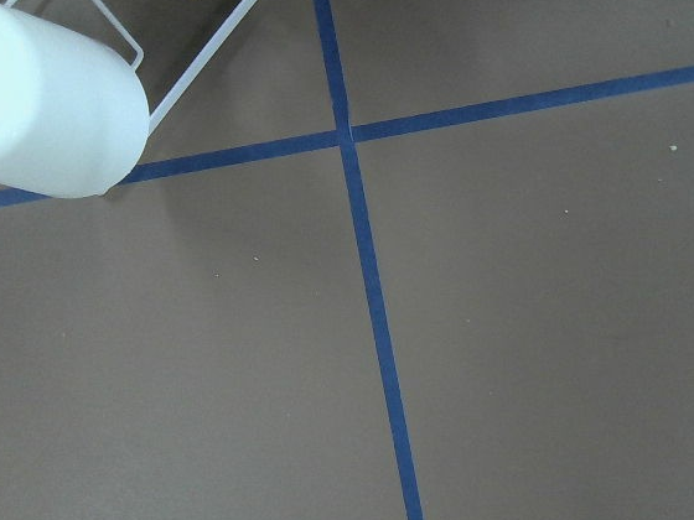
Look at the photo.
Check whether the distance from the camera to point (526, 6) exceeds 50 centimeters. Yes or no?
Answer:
no
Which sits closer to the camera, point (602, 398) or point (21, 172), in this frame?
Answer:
point (21, 172)
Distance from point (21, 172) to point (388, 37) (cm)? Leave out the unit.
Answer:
22.0
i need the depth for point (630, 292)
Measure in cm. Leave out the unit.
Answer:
35.5
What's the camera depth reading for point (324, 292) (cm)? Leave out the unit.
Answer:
35.6
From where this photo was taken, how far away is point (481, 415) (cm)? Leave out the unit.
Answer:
36.2
